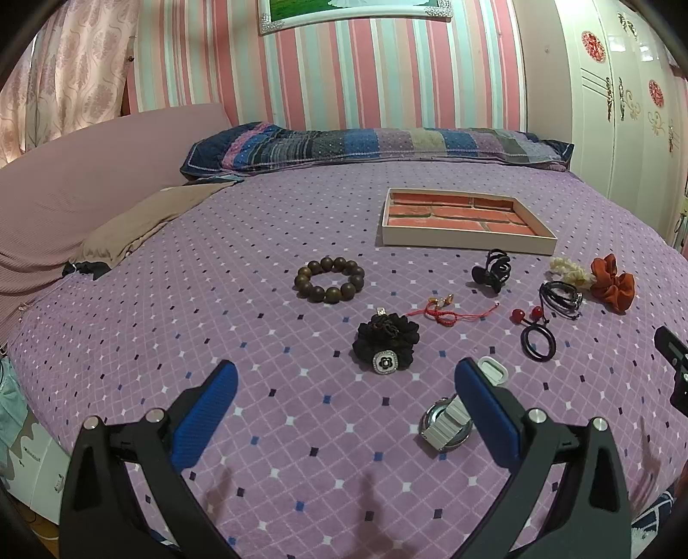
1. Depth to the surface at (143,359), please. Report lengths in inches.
~10.2 inches
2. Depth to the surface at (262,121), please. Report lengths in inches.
~65.8 inches
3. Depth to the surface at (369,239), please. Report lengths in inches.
~18.7 inches
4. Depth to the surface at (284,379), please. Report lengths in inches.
~9.4 inches
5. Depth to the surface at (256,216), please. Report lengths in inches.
~26.1 inches
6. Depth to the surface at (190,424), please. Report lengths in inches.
~2.6 inches
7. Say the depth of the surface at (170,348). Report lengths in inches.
~10.8 inches
